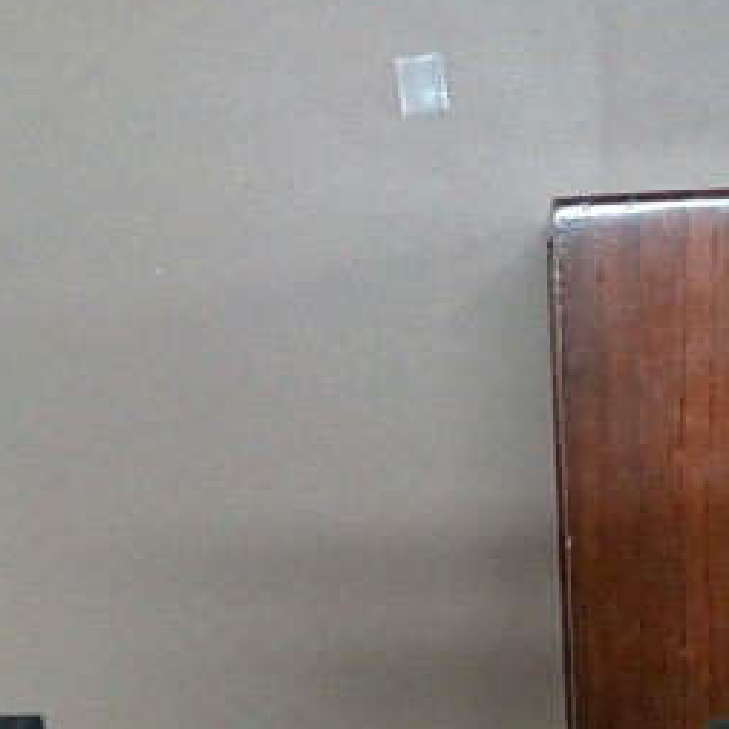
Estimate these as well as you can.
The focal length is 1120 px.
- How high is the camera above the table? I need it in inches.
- 14.3 inches
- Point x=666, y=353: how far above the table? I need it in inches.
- 0.0 inches
